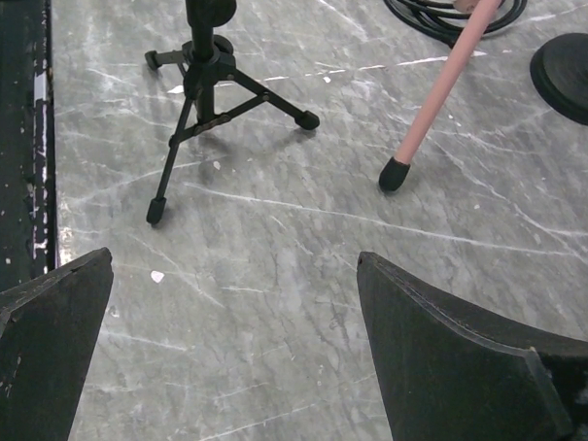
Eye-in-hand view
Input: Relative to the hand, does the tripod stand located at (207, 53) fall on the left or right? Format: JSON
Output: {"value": "left"}
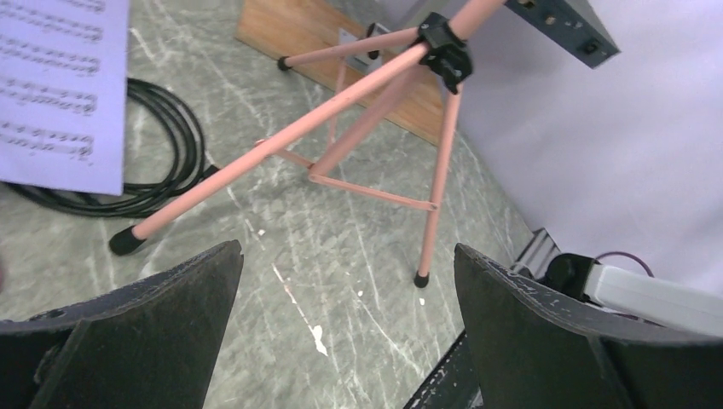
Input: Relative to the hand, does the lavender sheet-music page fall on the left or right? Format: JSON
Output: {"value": "left"}
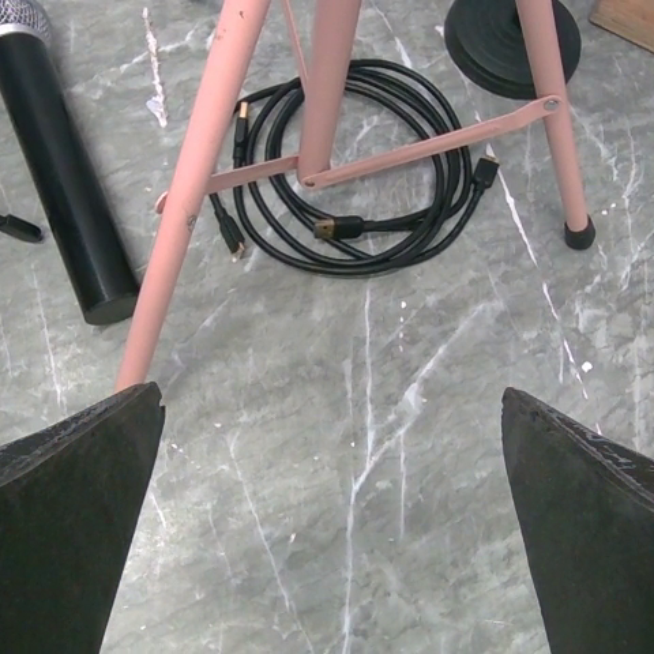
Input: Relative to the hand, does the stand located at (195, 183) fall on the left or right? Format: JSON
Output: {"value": "left"}
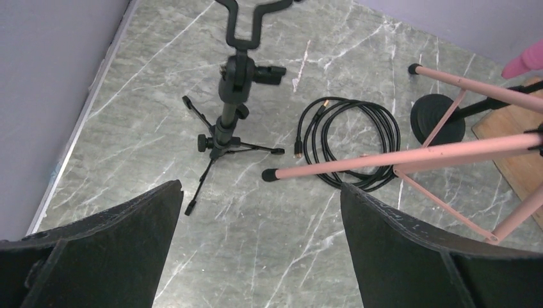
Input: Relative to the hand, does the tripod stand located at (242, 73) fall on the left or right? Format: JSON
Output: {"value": "left"}
